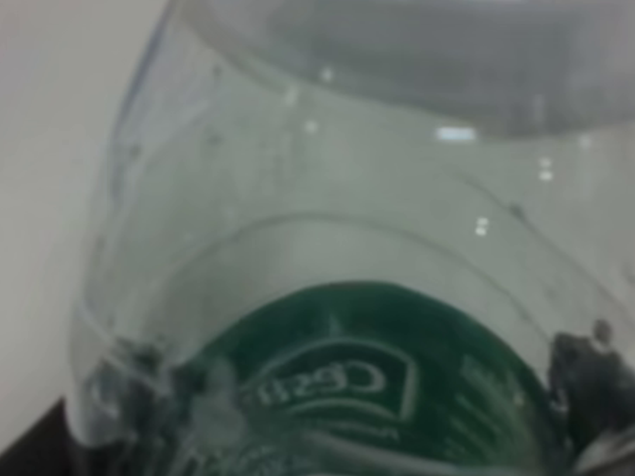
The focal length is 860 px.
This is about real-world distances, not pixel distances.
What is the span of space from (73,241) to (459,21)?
0.160 m

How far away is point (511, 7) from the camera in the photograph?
11.94 inches

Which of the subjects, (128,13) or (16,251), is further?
(128,13)

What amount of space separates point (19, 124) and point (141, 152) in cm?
3.8

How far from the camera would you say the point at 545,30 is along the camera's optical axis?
305 mm

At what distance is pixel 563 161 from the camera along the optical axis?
29.3 centimetres

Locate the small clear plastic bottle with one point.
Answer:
(401, 220)

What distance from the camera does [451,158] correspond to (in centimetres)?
29.1

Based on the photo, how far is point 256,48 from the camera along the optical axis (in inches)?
12.45

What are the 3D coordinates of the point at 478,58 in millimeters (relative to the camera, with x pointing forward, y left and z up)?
(311, -59, 66)

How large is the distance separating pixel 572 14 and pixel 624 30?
0.061 feet

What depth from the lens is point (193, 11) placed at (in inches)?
12.65

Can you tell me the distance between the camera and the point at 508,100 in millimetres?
308

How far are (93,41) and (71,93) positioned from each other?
31 mm

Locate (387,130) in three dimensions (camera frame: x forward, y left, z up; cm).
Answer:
(29.6, -2.4, 3.7)

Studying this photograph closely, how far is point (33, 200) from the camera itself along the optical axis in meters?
0.245
